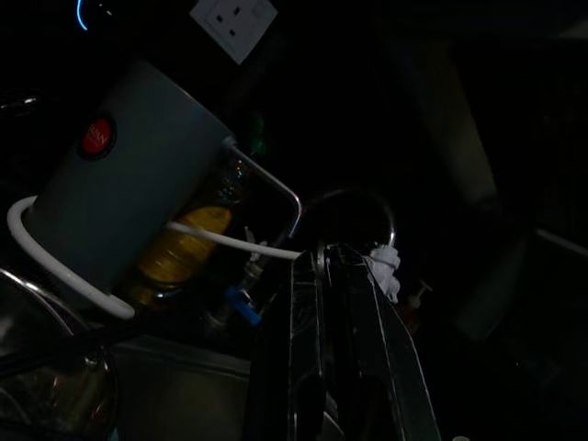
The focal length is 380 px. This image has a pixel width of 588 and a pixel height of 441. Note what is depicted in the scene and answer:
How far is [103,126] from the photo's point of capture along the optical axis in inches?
15.09

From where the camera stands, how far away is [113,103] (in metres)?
0.387

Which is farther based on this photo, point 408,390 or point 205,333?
point 205,333

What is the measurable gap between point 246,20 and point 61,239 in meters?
0.351

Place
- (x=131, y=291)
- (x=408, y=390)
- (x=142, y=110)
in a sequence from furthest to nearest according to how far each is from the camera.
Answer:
1. (x=131, y=291)
2. (x=142, y=110)
3. (x=408, y=390)

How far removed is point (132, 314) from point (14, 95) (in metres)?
0.283

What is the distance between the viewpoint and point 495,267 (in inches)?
38.58

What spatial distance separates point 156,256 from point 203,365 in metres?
0.166

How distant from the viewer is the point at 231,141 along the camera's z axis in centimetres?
41.9

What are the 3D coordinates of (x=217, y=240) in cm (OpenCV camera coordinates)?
(-10.3, 3.2, 48.6)

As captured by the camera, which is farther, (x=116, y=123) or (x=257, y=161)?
(x=257, y=161)

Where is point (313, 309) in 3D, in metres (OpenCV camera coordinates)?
(0.003, 0.018, 0.074)

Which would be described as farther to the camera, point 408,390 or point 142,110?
point 142,110

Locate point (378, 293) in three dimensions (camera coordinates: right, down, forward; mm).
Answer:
(18, 17, 81)

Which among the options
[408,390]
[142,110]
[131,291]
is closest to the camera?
[408,390]

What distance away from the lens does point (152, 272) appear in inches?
19.79

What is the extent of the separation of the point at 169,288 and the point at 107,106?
25.3 cm

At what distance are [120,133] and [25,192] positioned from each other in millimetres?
166

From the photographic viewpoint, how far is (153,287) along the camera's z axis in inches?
19.99

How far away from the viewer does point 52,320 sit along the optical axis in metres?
0.250

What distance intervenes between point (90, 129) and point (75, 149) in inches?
1.04

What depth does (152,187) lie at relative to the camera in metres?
0.392

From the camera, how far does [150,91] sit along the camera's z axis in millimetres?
376
